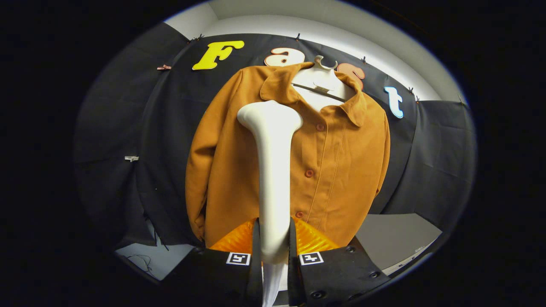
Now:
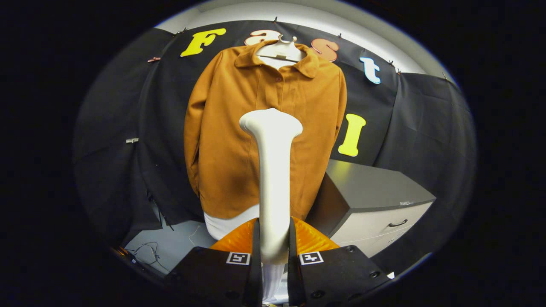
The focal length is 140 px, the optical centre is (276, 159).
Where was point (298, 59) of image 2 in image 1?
[342, 95]
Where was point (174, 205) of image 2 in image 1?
[171, 229]
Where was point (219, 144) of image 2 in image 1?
[230, 208]
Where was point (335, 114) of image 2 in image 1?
[378, 175]
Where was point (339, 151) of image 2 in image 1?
hidden
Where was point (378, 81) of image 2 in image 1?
[401, 114]
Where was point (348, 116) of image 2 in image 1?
hidden
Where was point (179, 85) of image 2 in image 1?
[188, 104]
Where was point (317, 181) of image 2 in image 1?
hidden
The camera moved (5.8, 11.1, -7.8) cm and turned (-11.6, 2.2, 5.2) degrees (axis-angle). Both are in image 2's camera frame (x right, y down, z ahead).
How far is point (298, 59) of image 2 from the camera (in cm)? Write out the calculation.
Match in image 1: (342, 95)
Lens distortion: too large to triangulate
Depth: about 30.2 cm
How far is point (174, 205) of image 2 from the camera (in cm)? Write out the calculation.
Match in image 1: (171, 229)
Lens distortion: too large to triangulate
Depth: about 92.8 cm
